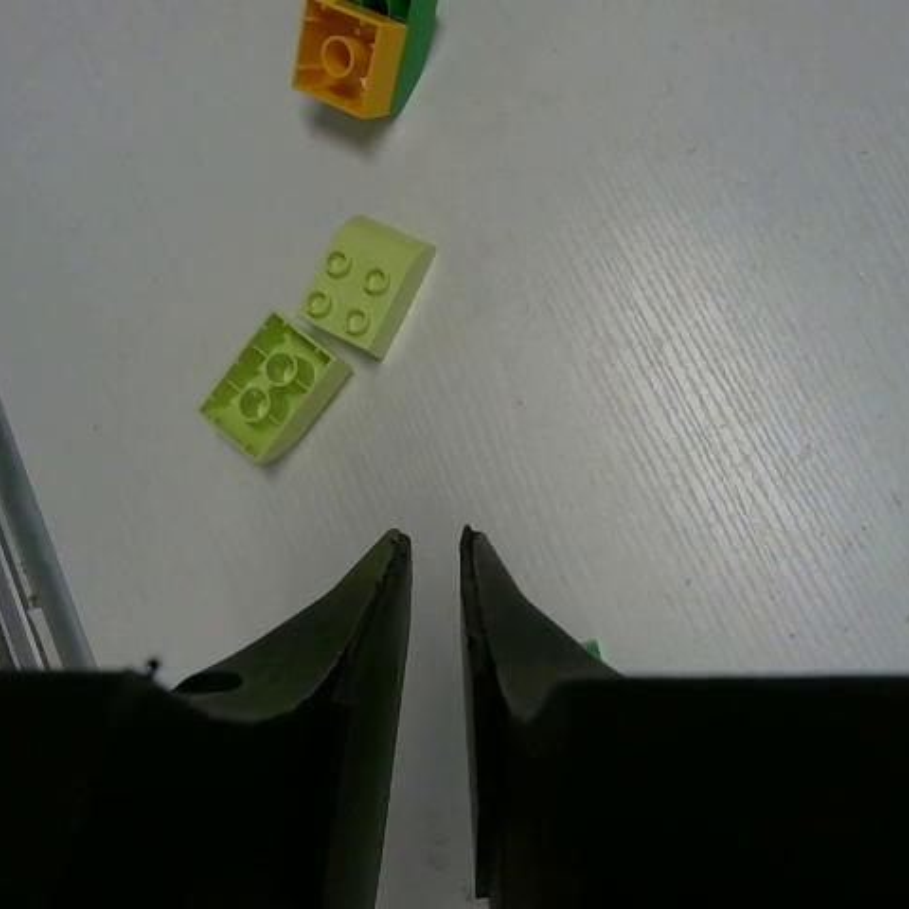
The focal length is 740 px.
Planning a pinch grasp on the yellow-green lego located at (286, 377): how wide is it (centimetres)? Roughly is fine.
5 centimetres
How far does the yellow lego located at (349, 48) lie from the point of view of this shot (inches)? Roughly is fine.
10 inches
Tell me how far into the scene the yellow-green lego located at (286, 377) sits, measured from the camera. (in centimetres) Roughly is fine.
28 centimetres
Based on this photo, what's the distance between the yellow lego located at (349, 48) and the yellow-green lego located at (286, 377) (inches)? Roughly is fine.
5 inches
